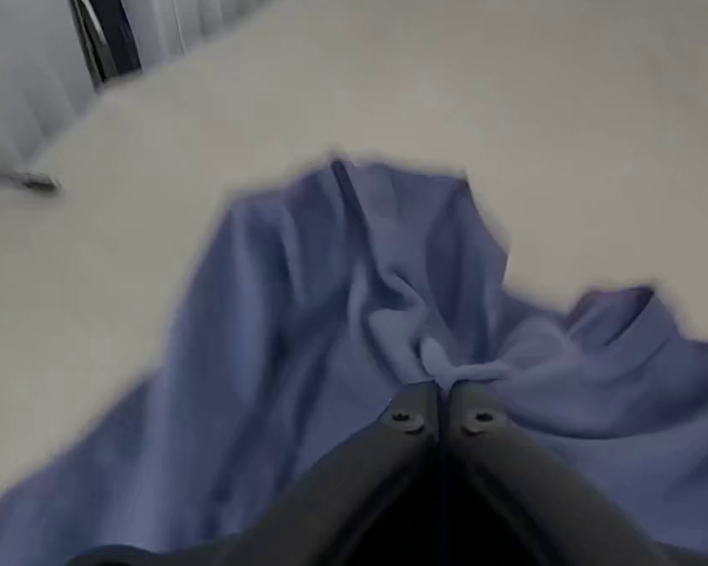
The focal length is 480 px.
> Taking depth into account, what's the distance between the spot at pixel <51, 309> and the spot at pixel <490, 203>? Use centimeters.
The distance is about 27.3 cm.
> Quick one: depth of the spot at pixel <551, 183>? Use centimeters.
I'd say 30.5 cm.
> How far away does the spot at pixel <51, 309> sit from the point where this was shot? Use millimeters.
Depth: 245 mm.
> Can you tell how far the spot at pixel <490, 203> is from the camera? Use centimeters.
Roughly 29.5 cm from the viewpoint.
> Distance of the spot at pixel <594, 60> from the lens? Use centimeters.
Somewhere near 41.3 cm.
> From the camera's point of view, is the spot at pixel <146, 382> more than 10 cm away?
Yes
